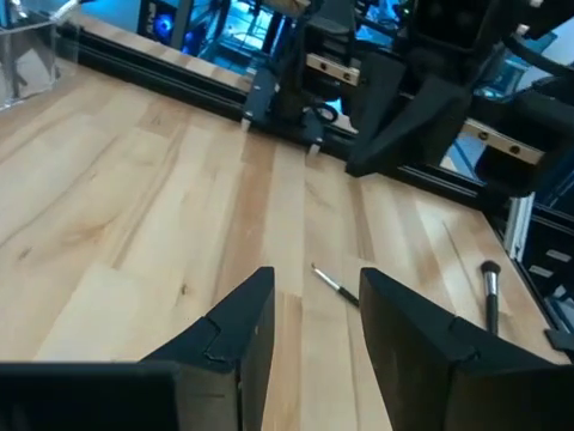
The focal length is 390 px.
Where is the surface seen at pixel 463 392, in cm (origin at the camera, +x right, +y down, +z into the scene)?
(2.6, 2.6, 5.7)

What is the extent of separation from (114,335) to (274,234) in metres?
0.189

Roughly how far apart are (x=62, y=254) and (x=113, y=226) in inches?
1.92

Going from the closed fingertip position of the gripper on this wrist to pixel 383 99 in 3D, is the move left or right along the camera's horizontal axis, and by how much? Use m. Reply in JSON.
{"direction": "right", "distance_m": 0.050}

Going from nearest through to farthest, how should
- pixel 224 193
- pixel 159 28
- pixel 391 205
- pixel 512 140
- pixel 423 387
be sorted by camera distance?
pixel 423 387
pixel 512 140
pixel 224 193
pixel 391 205
pixel 159 28

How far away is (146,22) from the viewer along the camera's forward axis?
2.138 meters

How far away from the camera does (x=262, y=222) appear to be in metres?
0.412

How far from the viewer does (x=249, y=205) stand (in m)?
0.425

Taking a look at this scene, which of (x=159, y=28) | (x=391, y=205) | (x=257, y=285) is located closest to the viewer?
(x=257, y=285)

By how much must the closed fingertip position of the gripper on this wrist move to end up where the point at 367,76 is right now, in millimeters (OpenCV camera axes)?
(42, -110, 140)

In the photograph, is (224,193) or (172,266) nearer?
(172,266)

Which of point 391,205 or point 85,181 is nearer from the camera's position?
point 85,181

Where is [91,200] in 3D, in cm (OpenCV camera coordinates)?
(-17.6, -1.3, 34.6)

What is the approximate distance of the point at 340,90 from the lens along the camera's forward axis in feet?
0.975

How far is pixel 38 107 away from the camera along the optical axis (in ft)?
1.381

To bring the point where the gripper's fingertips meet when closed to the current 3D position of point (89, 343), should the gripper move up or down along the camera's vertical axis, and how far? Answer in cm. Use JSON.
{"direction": "down", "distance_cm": 6.4}

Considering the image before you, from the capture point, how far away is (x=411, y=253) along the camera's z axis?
18.61 inches

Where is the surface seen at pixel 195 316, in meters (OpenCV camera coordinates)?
(-0.070, 0.078, 0.295)

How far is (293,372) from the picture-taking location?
0.952 ft

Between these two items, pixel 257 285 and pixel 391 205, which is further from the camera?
pixel 391 205

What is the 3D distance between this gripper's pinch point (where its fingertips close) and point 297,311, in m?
0.236

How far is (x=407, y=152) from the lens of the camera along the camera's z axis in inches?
9.72

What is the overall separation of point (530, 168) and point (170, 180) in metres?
0.323

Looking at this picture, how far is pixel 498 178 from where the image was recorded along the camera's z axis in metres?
0.256

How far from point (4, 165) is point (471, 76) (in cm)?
38.1

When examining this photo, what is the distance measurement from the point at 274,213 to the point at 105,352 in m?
0.228

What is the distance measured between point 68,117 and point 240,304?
436 millimetres
